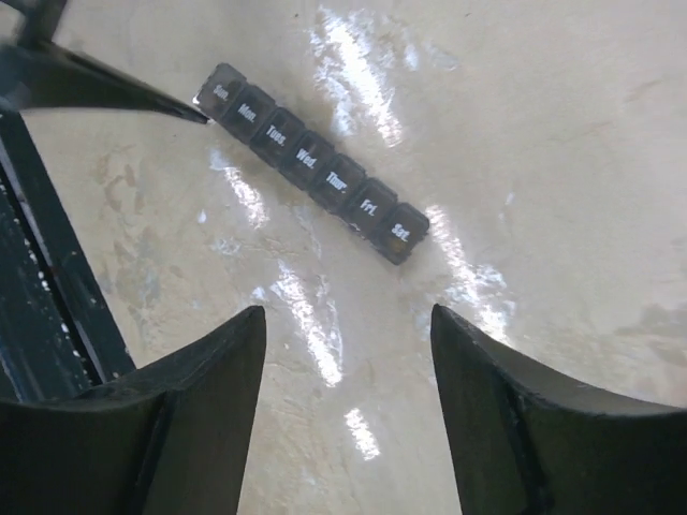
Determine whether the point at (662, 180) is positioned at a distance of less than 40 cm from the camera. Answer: Yes
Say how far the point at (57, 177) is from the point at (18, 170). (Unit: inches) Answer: 1.6
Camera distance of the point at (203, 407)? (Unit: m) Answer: 0.087
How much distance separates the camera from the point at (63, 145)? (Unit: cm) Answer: 35.6
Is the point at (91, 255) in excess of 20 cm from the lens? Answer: Yes
